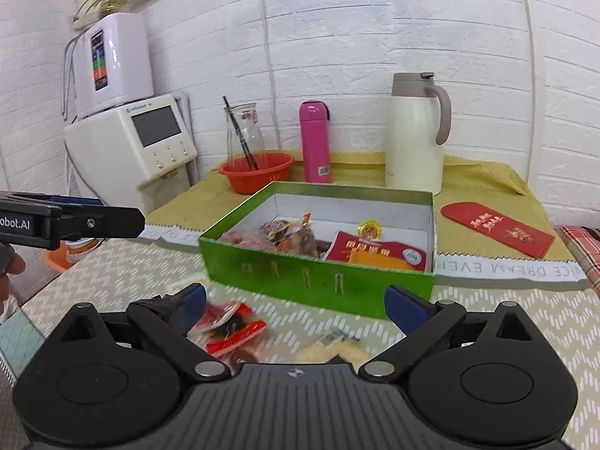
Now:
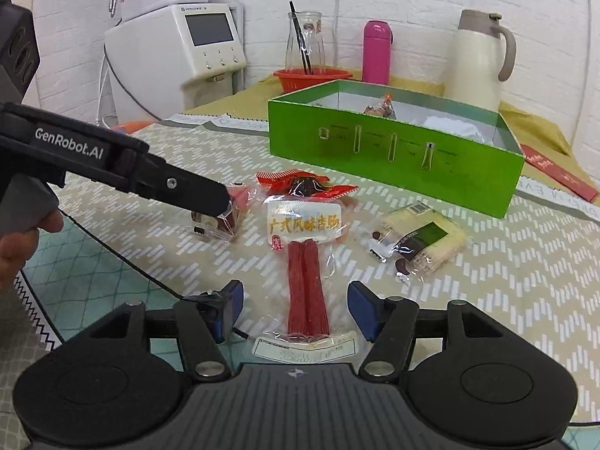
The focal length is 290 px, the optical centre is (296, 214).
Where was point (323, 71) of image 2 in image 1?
[265, 162]
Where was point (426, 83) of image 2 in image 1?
[369, 154]
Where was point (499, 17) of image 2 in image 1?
[431, 74]
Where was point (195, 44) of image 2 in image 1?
[144, 145]
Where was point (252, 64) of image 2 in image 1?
[203, 153]
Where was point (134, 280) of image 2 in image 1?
hidden
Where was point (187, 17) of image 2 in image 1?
[133, 117]
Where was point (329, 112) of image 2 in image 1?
[247, 251]
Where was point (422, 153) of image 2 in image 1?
[333, 282]
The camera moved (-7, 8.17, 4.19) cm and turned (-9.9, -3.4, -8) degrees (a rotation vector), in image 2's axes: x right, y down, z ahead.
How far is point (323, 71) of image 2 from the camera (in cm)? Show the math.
Same point in image 1: (265, 162)
Lens distortion: too large to triangulate
Depth ≈ 60.6 cm
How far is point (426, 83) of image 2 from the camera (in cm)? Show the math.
Same point in image 1: (369, 154)
Lens distortion: too large to triangulate
Depth ≈ 59.5 cm
